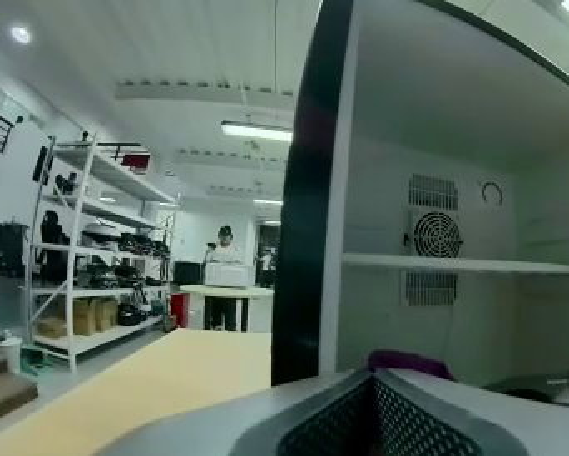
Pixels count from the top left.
Point (546, 217) is at a depth of twenty-four centimetres.
Of point (296, 173) and point (390, 388), the one sitting further away is point (296, 173).
The scene depth at point (484, 278) is thirty centimetres.
The scene depth at point (203, 182) is four hundred forty-five centimetres.
